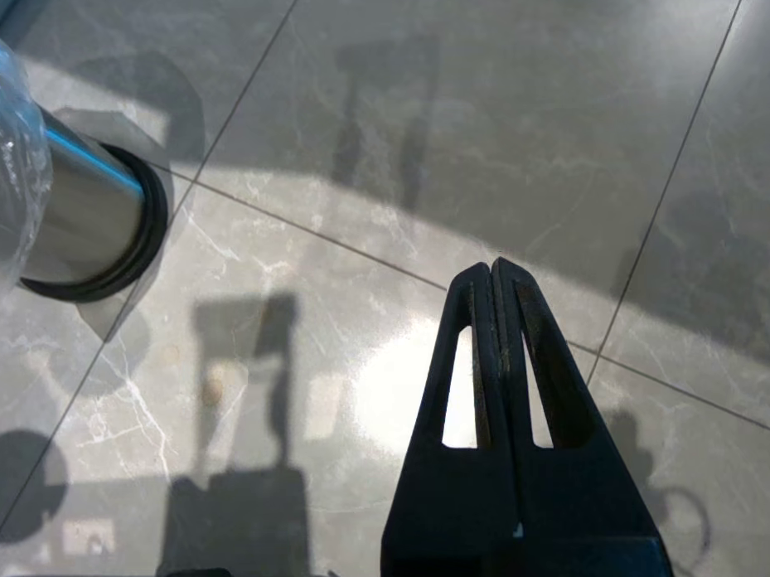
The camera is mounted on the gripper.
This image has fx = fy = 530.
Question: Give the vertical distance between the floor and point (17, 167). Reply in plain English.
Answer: Relative to the floor, the height of point (17, 167) is 225 millimetres.

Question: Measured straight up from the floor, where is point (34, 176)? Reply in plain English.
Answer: Measured up from the floor, point (34, 176) is at 207 millimetres.

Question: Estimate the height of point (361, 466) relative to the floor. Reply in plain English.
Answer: Relative to the floor, the height of point (361, 466) is 0 millimetres.

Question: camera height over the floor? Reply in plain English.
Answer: The lens's height over the floor is 651 millimetres.

